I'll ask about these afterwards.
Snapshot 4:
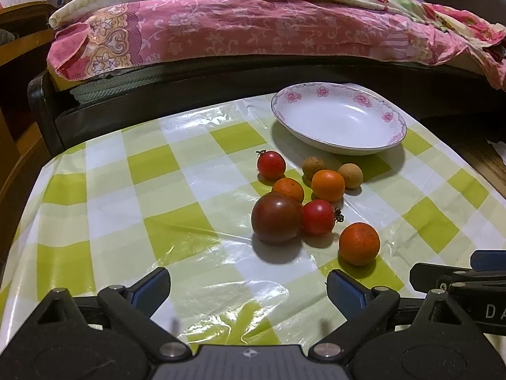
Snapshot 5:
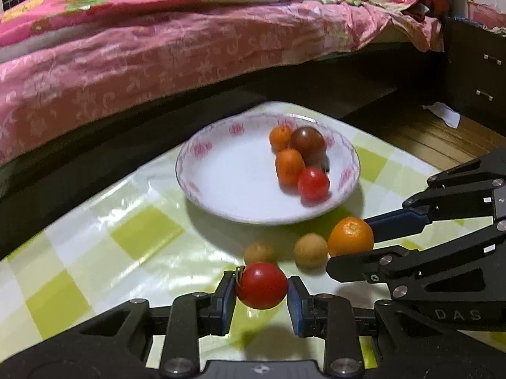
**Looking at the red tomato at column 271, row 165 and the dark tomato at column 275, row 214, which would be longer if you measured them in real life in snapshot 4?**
The dark tomato.

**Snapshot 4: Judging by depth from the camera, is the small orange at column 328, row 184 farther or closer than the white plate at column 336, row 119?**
Closer.

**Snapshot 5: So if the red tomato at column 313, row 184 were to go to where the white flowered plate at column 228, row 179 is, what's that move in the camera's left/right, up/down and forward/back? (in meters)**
0.080 metres left, 0.009 metres up, 0.042 metres forward.

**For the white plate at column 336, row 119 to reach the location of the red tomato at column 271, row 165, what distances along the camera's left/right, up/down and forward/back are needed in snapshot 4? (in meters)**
0.102 metres left, 0.084 metres down, 0.085 metres back.

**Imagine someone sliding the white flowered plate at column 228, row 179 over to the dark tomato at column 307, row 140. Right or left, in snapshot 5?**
Right.

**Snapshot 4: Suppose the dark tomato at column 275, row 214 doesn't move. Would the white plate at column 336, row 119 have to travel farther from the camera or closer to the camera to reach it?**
Closer.

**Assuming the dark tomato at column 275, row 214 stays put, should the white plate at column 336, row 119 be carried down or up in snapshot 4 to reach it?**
Down.

